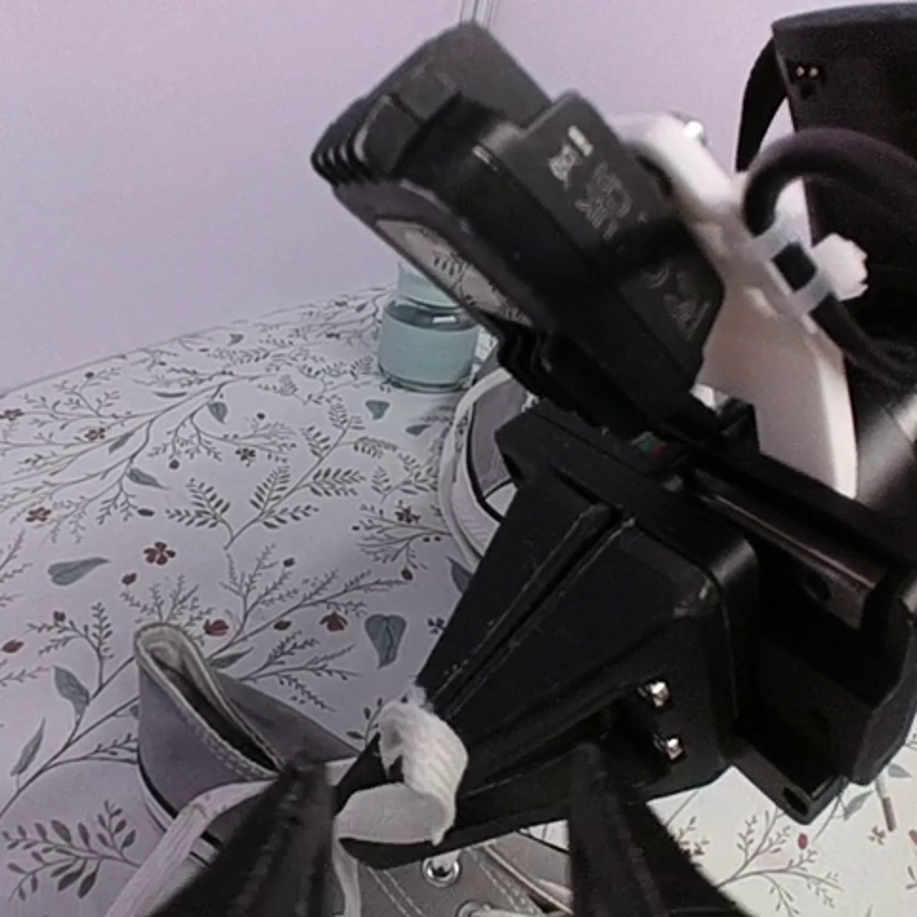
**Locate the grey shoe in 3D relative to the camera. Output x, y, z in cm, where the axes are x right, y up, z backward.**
(-6.8, -8.3, -16.8)

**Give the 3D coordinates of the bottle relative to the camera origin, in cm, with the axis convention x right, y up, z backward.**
(-1.7, 8.8, -49.7)

